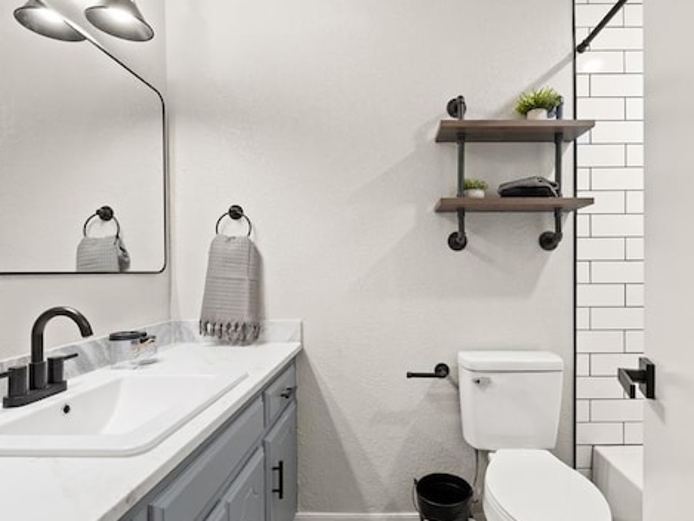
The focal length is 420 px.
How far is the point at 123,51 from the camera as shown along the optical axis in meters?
1.68

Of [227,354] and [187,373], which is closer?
[187,373]

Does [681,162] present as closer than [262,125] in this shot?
Yes

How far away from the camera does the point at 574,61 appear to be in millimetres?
1854

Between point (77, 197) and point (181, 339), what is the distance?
0.80 metres

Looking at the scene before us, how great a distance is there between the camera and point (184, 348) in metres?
1.80

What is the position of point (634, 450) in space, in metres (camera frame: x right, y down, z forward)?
(1.24, 0.83, 1.75)

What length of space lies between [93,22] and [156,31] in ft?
1.71

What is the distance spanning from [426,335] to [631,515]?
1020 mm

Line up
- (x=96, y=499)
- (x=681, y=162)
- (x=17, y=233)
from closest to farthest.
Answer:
(x=96, y=499) → (x=681, y=162) → (x=17, y=233)

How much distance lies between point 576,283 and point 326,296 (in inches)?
43.8

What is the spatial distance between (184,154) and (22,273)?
3.03 feet

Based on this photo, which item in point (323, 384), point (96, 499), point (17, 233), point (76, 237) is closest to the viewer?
point (96, 499)

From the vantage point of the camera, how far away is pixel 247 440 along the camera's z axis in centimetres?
118

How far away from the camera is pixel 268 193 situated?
6.25ft

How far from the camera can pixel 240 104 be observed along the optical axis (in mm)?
1929

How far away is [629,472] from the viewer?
1566 millimetres

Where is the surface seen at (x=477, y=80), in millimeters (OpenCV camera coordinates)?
(581, -798, 1878)

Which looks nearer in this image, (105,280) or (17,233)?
(17,233)

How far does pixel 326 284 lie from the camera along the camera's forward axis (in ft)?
6.18

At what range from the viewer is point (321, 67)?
6.29 ft

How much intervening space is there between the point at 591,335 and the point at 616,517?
73cm

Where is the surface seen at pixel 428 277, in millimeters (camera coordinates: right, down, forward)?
(364, 80, 1857)
